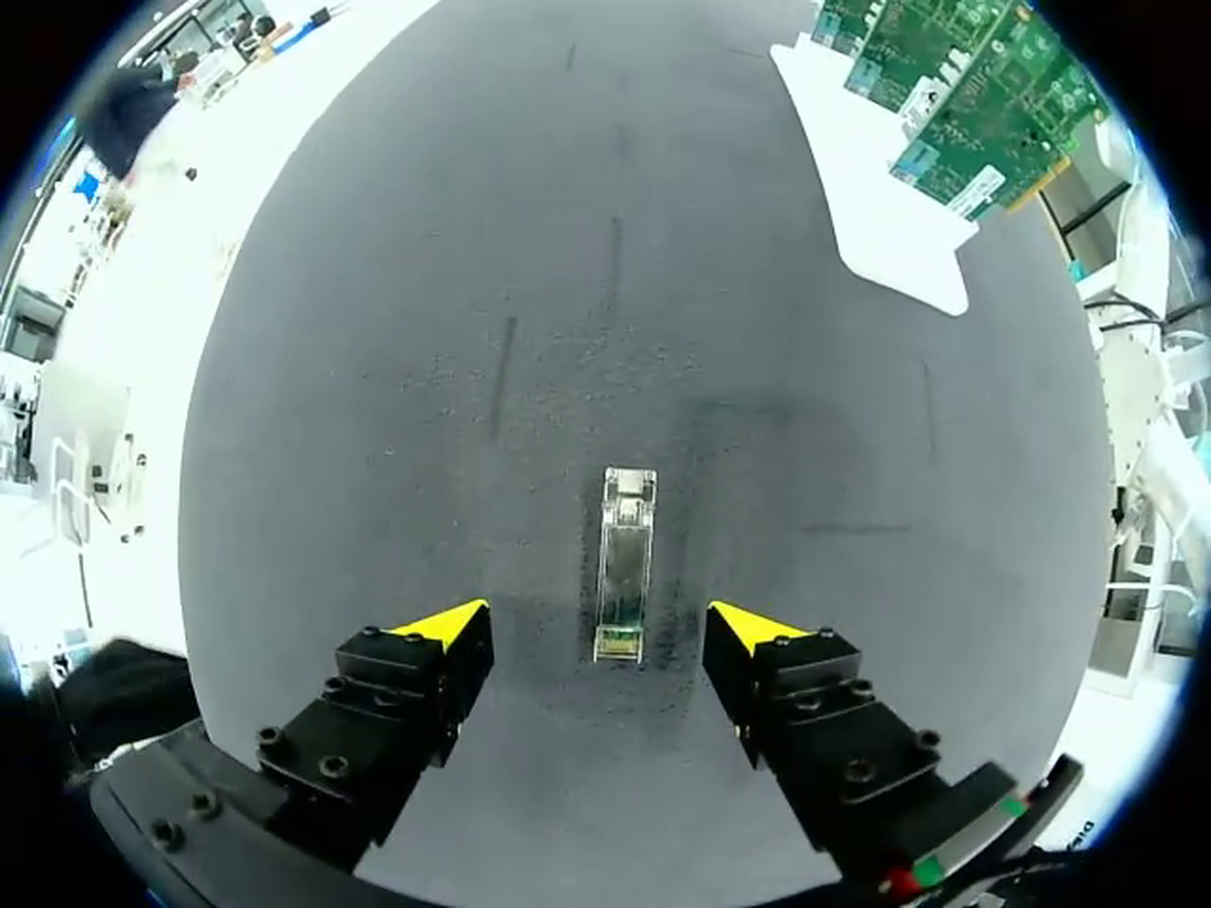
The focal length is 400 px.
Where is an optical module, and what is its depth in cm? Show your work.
Pixel: (623, 568)
Opposite edges: (599, 564), (650, 567)
Size in the image = √((650 − 599)² + (567 − 564)²) = 51 px
True size ≈ 1.5 cm
Distance from the camera = focal length × true size / size in the image = 400 × 1.5 / 51 = 11.8 cm
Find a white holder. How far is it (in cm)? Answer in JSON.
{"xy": [877, 192], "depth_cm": 13.3}
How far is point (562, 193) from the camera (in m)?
0.131
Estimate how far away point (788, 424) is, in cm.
12.1
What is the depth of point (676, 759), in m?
0.107
